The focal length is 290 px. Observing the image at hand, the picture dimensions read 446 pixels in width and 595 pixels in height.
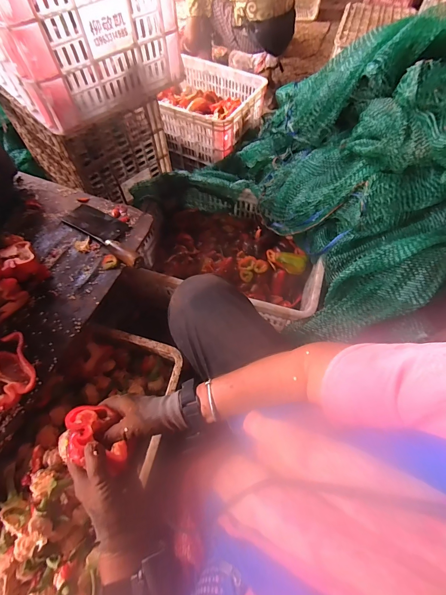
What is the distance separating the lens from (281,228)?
0.797 metres

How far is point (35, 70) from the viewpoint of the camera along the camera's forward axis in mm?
508

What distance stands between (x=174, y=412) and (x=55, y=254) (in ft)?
1.490

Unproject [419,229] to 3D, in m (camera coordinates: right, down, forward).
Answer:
(0.406, -0.141, 0.608)

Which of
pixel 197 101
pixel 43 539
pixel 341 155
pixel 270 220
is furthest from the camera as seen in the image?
pixel 197 101

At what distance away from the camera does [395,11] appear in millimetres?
1471

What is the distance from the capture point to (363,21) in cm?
147.9

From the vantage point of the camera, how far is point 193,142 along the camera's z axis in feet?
3.810

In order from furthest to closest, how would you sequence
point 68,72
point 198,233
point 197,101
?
point 197,101
point 198,233
point 68,72

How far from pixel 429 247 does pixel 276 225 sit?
0.362m

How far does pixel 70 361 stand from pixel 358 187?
69.9cm

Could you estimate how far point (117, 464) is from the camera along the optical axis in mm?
387

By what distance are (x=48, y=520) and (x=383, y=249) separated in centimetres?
74.0

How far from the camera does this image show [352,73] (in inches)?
27.29

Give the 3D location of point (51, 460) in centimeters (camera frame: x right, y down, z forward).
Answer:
(-29.1, 27.5, 49.9)

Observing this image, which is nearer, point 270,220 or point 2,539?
point 2,539

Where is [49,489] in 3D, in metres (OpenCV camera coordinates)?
(-0.262, 0.290, 0.445)

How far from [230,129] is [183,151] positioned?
0.222 m

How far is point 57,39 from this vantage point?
19.81 inches

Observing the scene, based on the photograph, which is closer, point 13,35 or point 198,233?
point 13,35

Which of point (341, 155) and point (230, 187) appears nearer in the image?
point (341, 155)

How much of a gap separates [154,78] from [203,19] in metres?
1.107

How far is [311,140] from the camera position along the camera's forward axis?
756 millimetres
